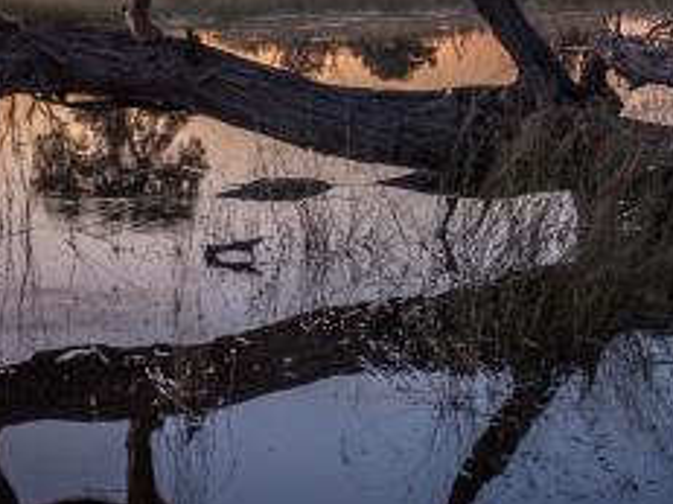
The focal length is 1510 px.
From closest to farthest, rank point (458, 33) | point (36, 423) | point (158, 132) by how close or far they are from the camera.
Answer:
1. point (36, 423)
2. point (158, 132)
3. point (458, 33)

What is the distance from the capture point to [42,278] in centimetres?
1009

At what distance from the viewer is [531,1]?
138ft

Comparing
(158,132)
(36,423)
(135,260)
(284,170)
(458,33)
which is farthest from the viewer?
(458,33)

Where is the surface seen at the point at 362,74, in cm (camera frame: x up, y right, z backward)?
(275, 41, -2339)

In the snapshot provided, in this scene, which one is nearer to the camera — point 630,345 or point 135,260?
point 630,345

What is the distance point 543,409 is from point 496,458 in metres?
0.72

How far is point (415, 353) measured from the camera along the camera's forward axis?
839cm

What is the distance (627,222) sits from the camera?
34.7 ft

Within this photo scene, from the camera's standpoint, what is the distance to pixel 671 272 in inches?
374

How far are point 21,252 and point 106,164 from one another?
4.36m

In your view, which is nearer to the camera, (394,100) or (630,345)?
(630,345)

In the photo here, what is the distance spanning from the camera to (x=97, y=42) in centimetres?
1092

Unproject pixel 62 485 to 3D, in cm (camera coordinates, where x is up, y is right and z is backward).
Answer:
(-97, -115, -638)

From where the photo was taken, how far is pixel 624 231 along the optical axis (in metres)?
9.83

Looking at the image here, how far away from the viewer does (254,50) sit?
26.4 metres

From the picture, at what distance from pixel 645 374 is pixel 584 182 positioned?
2.86 metres

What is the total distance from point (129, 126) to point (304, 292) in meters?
9.03

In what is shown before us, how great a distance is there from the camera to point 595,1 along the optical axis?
44255 millimetres

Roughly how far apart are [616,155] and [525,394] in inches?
127

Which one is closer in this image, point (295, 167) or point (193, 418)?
point (193, 418)

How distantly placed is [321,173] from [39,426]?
7098 millimetres

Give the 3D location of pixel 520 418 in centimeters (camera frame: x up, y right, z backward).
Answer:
(-78, 87, -736)
